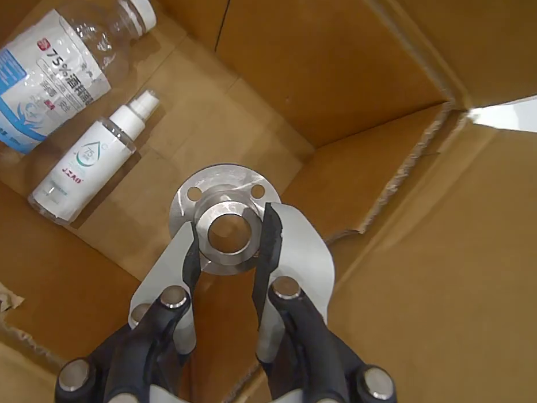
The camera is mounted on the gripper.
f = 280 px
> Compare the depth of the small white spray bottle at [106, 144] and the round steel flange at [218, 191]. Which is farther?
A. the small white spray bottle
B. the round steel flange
A
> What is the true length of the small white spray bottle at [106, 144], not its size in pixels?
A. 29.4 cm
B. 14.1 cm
B
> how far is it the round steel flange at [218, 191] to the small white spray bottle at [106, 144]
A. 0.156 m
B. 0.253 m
A
